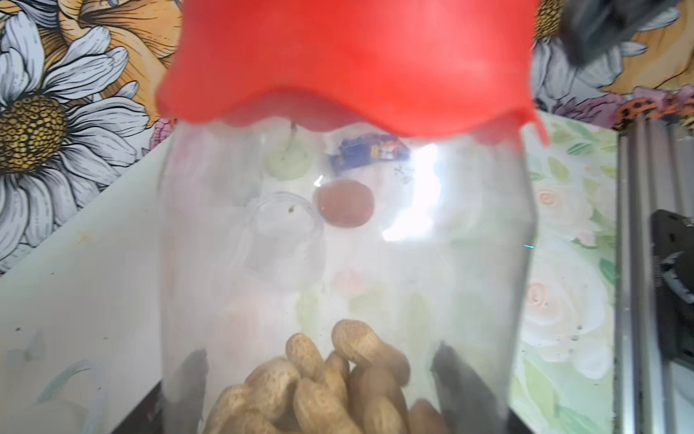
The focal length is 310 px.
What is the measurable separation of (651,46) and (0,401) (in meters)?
0.97

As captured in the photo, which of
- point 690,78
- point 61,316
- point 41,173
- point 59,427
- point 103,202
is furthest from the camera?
point 690,78

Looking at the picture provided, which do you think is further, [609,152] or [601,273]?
[609,152]

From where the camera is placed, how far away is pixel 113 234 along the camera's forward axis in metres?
0.44

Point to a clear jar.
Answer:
[345,237]

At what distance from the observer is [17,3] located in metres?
0.31

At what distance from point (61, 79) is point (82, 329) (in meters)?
0.31

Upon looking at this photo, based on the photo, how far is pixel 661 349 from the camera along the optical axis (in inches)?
14.71

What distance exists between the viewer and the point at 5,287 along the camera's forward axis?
389 millimetres

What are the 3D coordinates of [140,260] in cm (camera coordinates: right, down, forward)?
(-29.0, 5.6, 42.0)

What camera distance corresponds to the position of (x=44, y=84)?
14.45 inches

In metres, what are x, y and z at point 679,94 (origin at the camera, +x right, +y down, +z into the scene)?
(0.530, -0.186, 0.529)

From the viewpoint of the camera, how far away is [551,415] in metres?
0.34

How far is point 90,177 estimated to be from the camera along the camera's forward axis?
467 millimetres

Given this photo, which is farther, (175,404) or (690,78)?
(690,78)

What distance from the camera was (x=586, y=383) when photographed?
354mm

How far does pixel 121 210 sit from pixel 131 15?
0.917 ft
